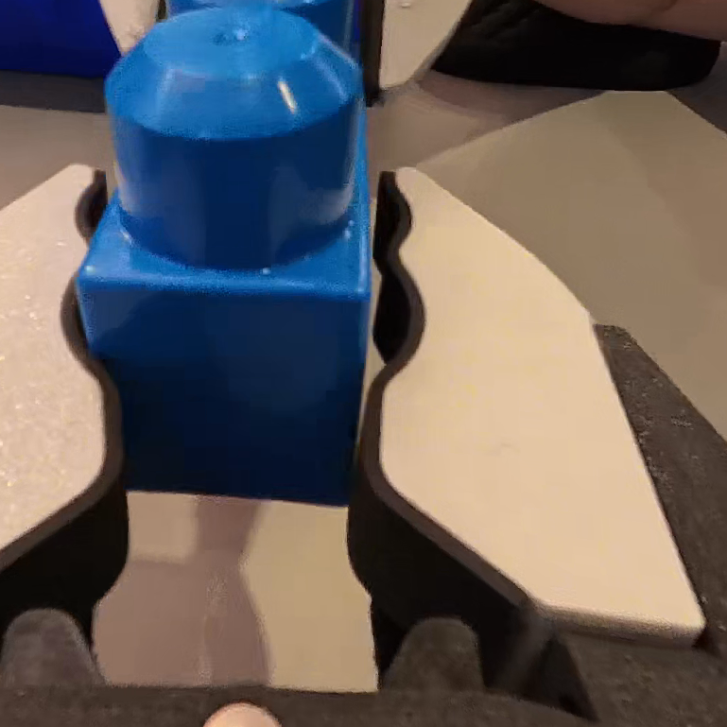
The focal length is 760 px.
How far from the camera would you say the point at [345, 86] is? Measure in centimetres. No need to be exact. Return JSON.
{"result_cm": 8}

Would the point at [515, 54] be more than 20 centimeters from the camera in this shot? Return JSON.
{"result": true}

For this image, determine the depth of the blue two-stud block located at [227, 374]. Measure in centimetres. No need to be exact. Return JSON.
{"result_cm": 9}

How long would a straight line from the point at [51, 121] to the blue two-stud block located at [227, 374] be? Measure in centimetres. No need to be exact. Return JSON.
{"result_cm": 33}

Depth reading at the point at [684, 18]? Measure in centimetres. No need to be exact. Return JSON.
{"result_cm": 40}

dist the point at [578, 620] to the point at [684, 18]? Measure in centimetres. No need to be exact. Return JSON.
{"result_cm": 41}

